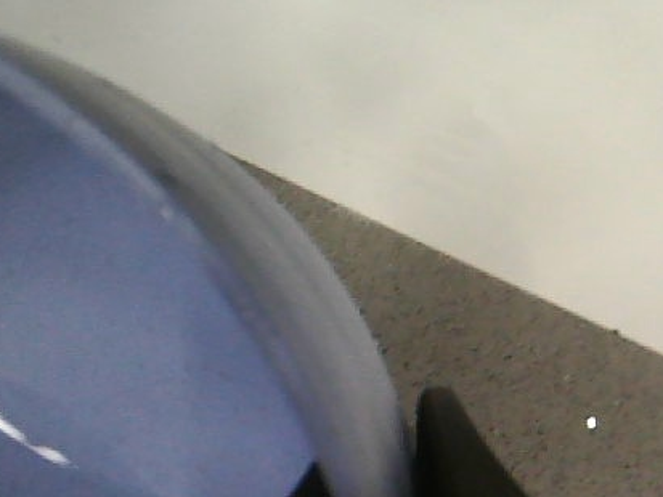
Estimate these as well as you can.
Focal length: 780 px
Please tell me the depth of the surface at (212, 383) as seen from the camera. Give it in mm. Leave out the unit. 157
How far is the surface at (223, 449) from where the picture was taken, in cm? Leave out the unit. 15.7
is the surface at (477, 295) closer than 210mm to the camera no
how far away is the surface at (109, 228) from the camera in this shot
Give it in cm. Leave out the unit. 15.4
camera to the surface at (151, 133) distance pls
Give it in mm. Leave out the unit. 149
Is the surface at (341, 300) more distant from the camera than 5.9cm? yes
